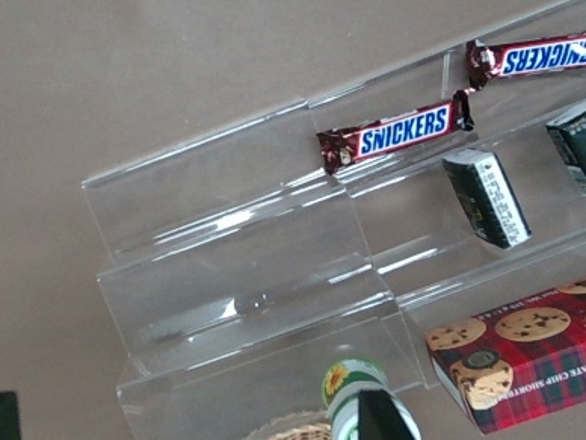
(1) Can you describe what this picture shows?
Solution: A clear plastic tiered display holds candy bars and small dark packages, with a cookie box and a white and green container near the bottom, all against a plain brownish surface.
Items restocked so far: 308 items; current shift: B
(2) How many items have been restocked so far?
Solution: So far, 308 items have been restocked.
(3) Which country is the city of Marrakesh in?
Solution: Marrakesh is in Morocco.
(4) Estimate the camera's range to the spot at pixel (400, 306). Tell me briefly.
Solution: The spot at pixel (400, 306) sits 49.1 cm from the camera.
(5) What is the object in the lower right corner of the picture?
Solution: It is a red and black plaid box with cookies pictured on it.
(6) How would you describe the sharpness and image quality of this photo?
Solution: The photo is a little soft and grainy, but the main objects are still recognizable.
